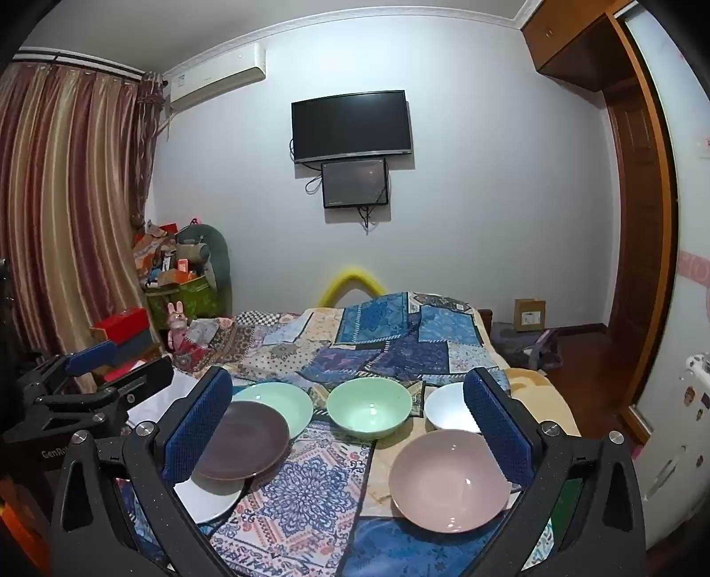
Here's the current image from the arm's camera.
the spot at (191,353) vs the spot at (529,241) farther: the spot at (529,241)
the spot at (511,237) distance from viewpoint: 1.56 m
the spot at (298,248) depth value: 1.81 m
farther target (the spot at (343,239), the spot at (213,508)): the spot at (343,239)
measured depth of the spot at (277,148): 1.63 m
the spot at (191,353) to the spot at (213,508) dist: 0.91 m
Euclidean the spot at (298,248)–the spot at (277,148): 0.72 m
